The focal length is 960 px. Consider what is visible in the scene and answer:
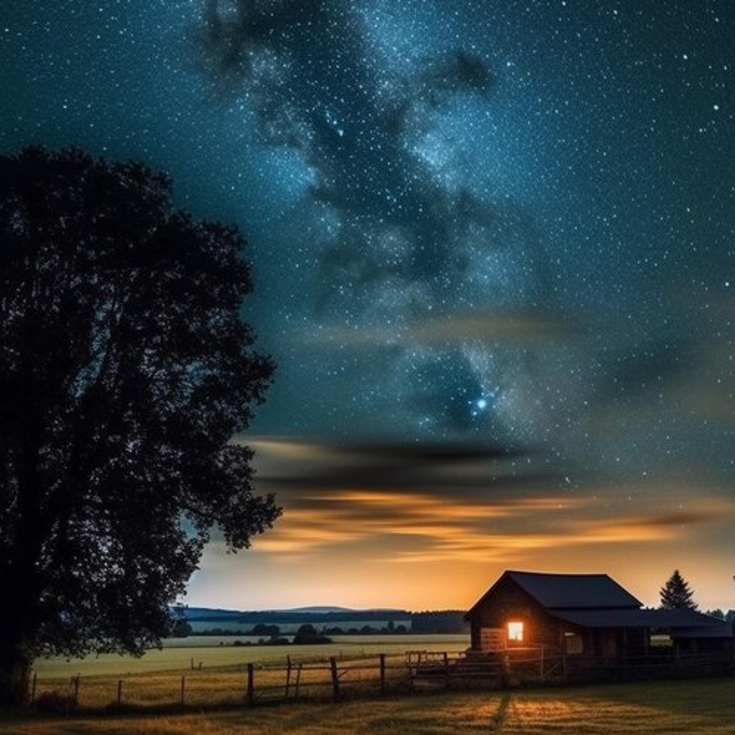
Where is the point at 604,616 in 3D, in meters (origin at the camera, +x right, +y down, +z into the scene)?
(14.38, 15.10, 58.38)

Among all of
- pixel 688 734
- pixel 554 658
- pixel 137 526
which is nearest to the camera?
pixel 688 734

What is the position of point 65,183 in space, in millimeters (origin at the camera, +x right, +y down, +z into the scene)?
(-10399, -6330, 33137)

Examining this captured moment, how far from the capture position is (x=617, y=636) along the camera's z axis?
2271 inches

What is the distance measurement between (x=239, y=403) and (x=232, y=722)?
438 inches

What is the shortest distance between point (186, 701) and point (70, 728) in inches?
385

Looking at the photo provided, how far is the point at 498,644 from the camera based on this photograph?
193 feet

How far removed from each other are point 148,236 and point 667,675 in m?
37.5

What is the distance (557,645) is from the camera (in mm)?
55611

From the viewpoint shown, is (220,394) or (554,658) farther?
(554,658)

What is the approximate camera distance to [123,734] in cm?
2630

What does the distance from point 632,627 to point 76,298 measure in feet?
134

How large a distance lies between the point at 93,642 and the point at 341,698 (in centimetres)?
1002

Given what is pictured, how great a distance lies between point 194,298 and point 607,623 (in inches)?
1340

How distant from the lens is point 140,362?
3374cm

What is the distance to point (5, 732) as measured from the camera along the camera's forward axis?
25857 millimetres

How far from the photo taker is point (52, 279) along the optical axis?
32.8 metres

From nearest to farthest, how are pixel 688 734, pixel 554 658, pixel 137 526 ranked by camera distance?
pixel 688 734 < pixel 137 526 < pixel 554 658

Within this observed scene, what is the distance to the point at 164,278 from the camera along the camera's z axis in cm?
3417

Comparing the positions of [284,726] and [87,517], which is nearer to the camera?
[284,726]

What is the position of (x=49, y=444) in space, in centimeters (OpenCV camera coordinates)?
(-1079, 263, 3267)

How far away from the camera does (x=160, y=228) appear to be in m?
34.4
